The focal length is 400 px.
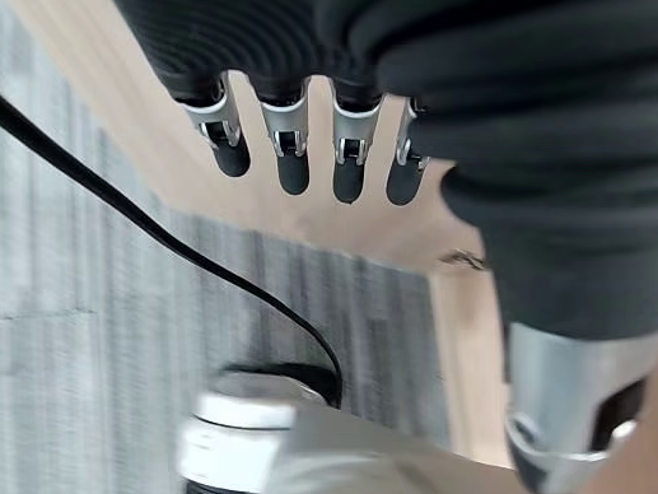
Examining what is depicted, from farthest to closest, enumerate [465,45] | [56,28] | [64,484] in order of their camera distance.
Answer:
[64,484] > [56,28] > [465,45]

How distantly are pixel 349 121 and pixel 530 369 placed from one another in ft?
0.347

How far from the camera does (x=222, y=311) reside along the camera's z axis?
587mm

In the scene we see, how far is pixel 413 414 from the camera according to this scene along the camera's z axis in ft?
1.964

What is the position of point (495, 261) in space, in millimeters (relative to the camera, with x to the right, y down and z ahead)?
(27, 3, 66)

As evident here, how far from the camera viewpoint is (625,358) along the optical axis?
6.1 cm

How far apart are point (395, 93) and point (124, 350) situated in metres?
0.600

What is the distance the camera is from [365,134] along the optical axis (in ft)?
0.511

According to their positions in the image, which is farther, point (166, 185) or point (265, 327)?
point (265, 327)

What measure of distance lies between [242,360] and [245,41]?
54.9cm

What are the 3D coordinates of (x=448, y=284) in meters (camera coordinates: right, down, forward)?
(0.179, 0.057, 0.605)

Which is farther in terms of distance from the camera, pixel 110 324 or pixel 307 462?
pixel 110 324

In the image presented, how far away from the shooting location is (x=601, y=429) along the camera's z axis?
0.228 feet

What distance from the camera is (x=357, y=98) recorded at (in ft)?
0.426

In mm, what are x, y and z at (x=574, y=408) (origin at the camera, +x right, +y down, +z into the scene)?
(42, 28, 68)

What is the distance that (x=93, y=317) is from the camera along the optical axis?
1.830 feet

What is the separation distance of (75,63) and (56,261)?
405mm

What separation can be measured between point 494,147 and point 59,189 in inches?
27.04

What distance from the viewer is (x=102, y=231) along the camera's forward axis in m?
0.589

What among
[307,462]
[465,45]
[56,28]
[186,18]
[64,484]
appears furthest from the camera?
[64,484]

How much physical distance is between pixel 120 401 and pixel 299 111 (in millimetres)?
549

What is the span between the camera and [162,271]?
23.13 inches

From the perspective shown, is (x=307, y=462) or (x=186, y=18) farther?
(x=307, y=462)
